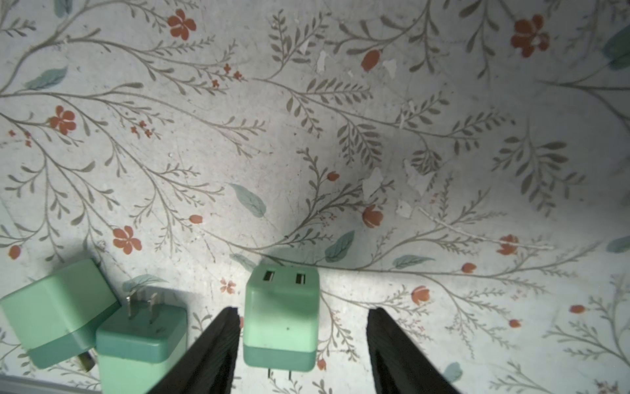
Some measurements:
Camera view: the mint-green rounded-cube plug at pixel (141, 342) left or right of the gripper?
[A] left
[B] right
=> A
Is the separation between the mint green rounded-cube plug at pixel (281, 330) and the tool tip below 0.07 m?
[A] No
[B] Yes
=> B
